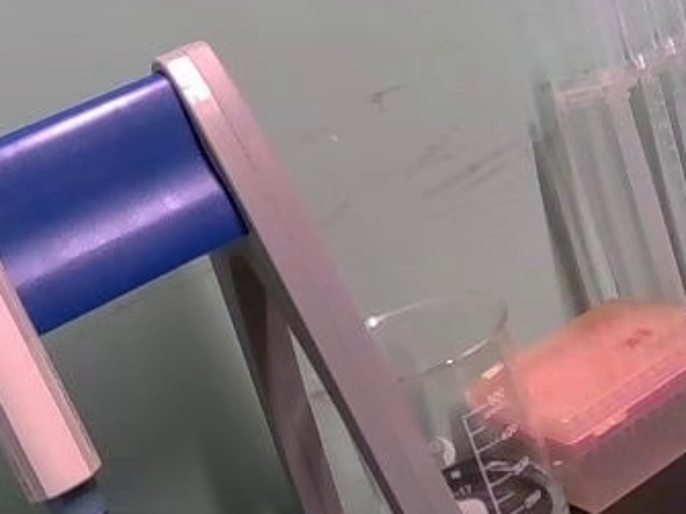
Prompt: Estimate the distance that separates point 527,232 and point 347,267. Answer in centimetres.
Response: Around 15.0 cm.

Prompt: Compute the norm of the vector from point 498,60 to point 273,396. Answer in centimetres.
Response: Around 29.3 cm.

Prompt: At what distance from the camera does point 80,252 appear? Answer in centimetres.
Response: Around 26.5 cm.

Prompt: Find the distance between point 336,125 and point 80,252. Answer in centimetres.
Response: Around 27.6 cm.

Prompt: How far is point 336,125 from me, looking through this camera? Answer in centimetres.
Response: Around 51.5 cm.

